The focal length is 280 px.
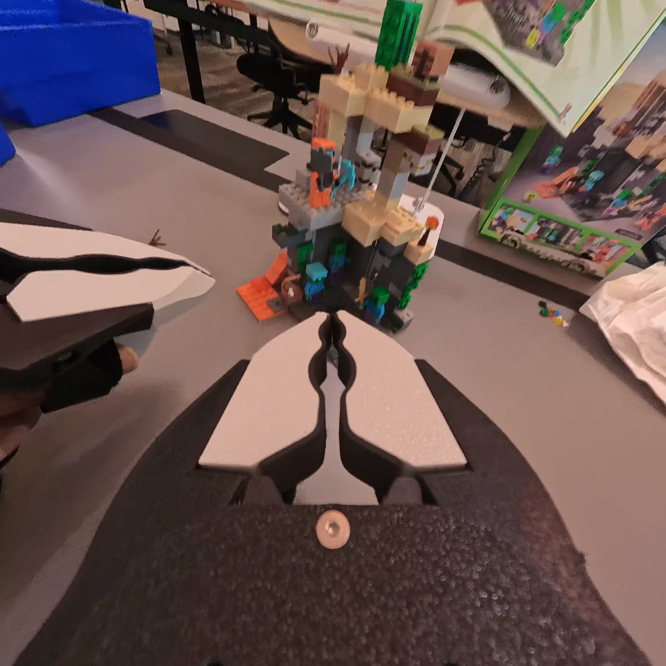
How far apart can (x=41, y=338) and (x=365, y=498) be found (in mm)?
189

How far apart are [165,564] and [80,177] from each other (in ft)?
1.602

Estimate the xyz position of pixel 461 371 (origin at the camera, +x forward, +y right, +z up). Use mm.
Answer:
(268, 123, -37)

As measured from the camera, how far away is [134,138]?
44.0 centimetres

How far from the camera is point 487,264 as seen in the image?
38.6 cm

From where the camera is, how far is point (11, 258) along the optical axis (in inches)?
4.26

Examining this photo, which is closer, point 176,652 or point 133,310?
point 176,652

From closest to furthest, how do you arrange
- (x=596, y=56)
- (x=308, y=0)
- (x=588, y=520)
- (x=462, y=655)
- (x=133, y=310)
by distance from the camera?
1. (x=462, y=655)
2. (x=133, y=310)
3. (x=588, y=520)
4. (x=596, y=56)
5. (x=308, y=0)

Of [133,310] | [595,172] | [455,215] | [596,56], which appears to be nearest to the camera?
[133,310]

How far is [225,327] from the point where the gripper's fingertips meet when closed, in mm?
149

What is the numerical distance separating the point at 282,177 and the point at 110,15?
0.471m

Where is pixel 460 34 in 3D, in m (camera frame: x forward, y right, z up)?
(0.221, 0.101, 0.236)

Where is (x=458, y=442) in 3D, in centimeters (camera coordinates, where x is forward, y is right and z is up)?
(6.8, 3.1, -2.7)

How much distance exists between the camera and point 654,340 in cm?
30.2

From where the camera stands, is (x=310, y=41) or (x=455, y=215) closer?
(x=310, y=41)

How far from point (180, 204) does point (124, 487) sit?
388 mm

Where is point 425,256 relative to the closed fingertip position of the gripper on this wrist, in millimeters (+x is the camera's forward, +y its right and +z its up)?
(87, 76, 55)

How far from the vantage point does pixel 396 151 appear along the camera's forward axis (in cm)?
20.6

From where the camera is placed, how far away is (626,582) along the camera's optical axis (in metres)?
0.184

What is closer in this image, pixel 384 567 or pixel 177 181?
pixel 384 567

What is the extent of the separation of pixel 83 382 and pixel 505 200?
481 millimetres

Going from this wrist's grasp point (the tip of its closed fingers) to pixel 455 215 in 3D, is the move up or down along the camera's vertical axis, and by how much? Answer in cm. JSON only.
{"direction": "up", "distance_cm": 18.4}

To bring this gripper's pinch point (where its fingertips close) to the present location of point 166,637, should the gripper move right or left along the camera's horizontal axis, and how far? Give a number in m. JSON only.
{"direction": "left", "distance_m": 0.023}

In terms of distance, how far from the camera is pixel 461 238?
1.371 ft

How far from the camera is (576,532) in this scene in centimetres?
19.7

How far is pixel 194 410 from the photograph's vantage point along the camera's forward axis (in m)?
0.077

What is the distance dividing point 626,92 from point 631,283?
0.713ft
